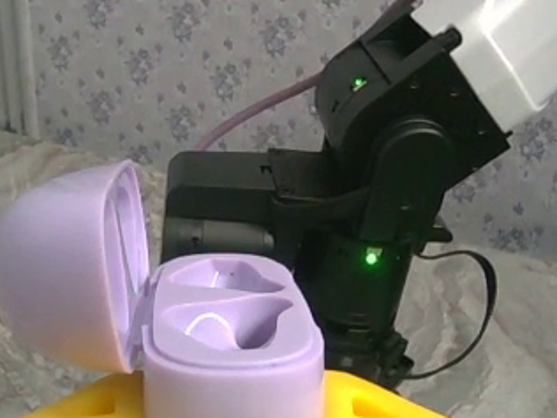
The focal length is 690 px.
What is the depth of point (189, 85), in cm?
85.1
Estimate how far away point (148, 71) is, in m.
0.866
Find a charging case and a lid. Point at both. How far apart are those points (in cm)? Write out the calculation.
Charging case: at (226, 335), depth ≈ 7.7 cm
Lid: at (62, 265), depth ≈ 7.3 cm
Gap in the image plane ≈ 1.9 cm
Depth gap = 7.7 − 7.3 = 0.4 cm
Straight-line distance = √(gap in the image plane² + depth gap²) = √(1.9² + 0.4²) = 1.9 cm
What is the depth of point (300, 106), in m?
0.805
